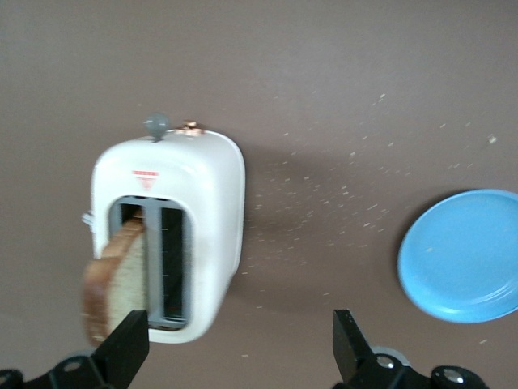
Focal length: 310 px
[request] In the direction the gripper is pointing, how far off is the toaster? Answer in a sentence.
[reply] Counting only the direction the gripper points, the toaster is ahead of the jaw tips by 13.1 cm.
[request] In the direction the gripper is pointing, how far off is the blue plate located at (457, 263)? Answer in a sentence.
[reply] Counting only the direction the gripper points, the blue plate is ahead of the jaw tips by 27.9 cm.
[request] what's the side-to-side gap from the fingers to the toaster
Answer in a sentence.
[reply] The arm's lateral step to align the jaws with the toaster is 6.4 cm to the left.
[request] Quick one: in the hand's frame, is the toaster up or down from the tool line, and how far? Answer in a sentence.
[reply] The vertical component of the toaster's offset from the gripper axis, in the wrist image, is 6.9 cm up.
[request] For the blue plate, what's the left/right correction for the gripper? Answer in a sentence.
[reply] To line the gripper up with the blue plate, it needs to move 29.1 cm to the right.
